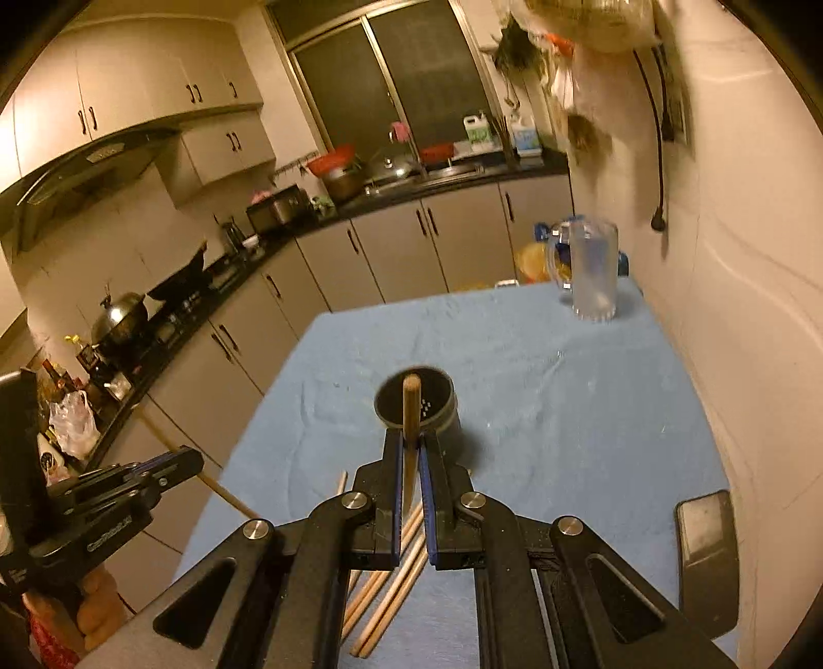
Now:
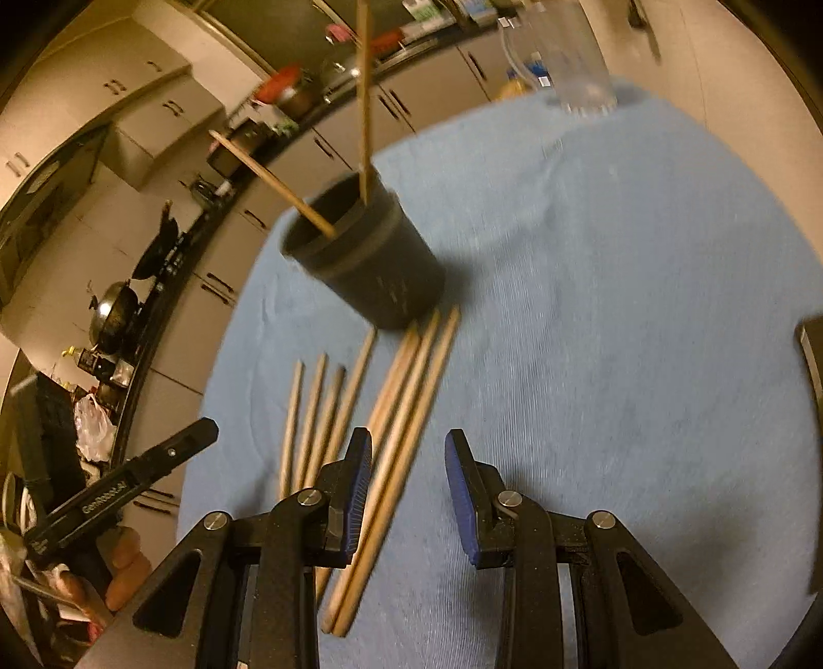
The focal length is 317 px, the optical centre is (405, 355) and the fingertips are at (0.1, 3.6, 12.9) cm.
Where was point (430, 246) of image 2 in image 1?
[459, 417]
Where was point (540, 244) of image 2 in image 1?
[529, 439]
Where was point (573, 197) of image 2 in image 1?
[559, 404]
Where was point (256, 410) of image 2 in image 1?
[296, 495]
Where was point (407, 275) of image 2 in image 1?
[448, 443]
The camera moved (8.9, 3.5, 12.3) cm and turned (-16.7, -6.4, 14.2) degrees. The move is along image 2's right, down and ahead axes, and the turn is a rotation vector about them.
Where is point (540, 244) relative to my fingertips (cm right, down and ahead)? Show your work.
In image 1: (529, 439)
Lens distortion: too large to triangulate
Depth: about 20.4 cm
Right of the camera: about 9.8 cm
Down from the camera: about -8.0 cm
Offset = (right, down, depth) - fingertips = (9.8, -8.0, 20.4) - (0.1, 3.6, 12.9) = (9.7, -11.6, 7.5) cm
Between the fingers? no
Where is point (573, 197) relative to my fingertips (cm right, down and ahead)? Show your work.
In image 1: (559, 404)
Lens distortion: too large to triangulate
Depth: about 20.5 cm
Right of the camera: about 13.5 cm
Down from the camera: about -12.7 cm
Offset = (right, down, depth) - fingertips = (13.5, -12.7, 20.5) - (0.1, 3.6, 12.9) = (13.4, -16.3, 7.6) cm
Between the fingers? no
